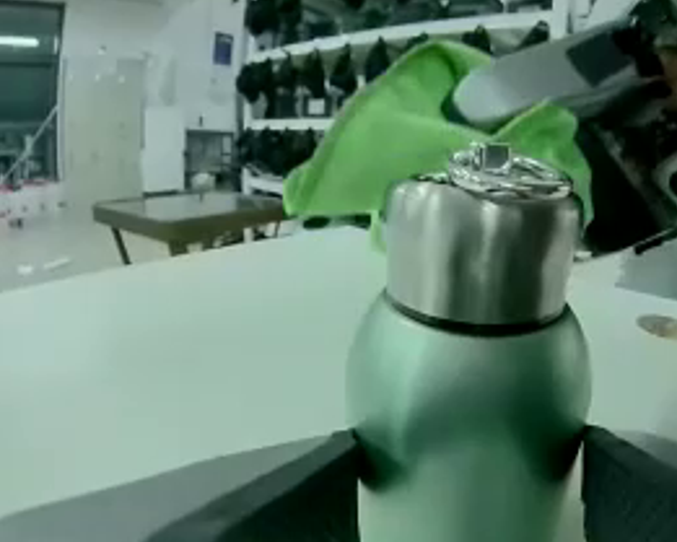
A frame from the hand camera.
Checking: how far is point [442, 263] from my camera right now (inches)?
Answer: Maybe 3.3 in.
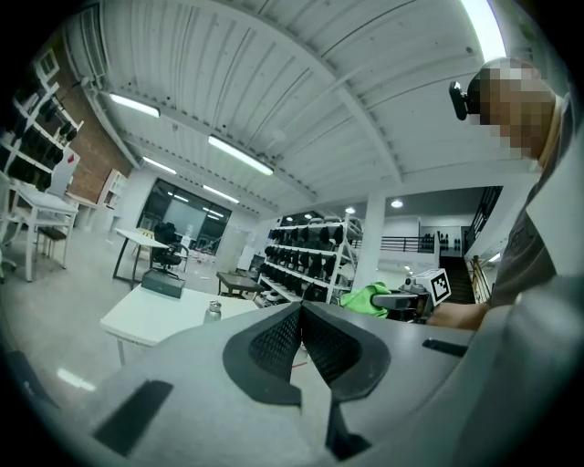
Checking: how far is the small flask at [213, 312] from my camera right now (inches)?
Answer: Maybe 20.2 in.
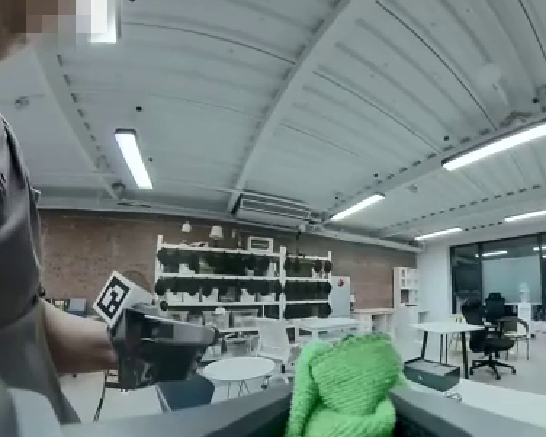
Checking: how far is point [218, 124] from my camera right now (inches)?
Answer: Maybe 99.1 in.
